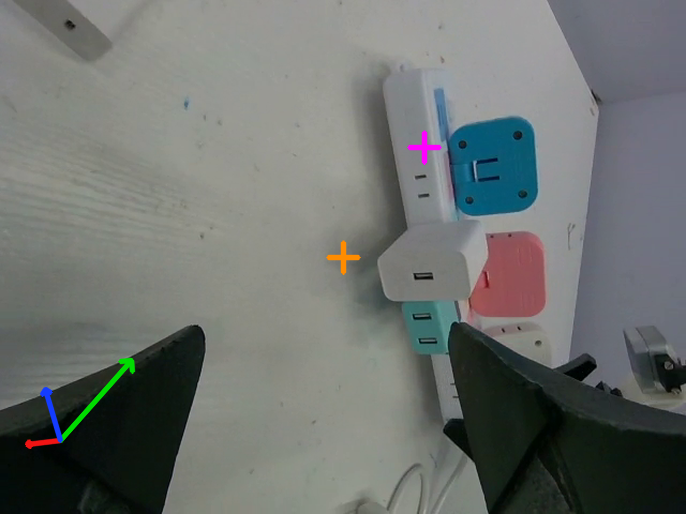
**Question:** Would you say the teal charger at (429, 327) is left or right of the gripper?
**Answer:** right

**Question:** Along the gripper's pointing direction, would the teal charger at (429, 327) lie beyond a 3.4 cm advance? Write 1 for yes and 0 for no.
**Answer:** 1

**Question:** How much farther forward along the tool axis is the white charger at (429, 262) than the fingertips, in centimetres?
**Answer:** 8.0

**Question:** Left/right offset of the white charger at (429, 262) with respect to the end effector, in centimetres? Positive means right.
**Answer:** +5.5

